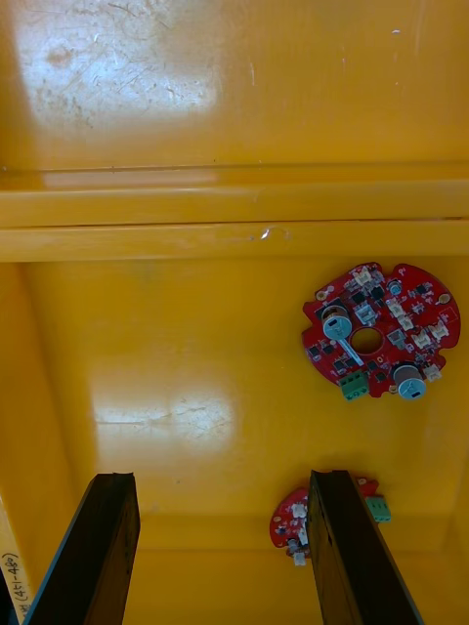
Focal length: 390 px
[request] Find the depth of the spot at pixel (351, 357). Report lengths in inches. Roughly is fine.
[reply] about 10in
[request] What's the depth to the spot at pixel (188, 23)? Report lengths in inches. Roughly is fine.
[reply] about 7in
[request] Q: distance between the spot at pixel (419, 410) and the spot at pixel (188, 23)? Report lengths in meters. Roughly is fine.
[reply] about 0.27m
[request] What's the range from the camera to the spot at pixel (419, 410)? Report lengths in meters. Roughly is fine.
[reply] about 0.26m
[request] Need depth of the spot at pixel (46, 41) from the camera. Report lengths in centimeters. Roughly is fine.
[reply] about 19cm
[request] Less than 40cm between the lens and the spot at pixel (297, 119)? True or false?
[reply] true
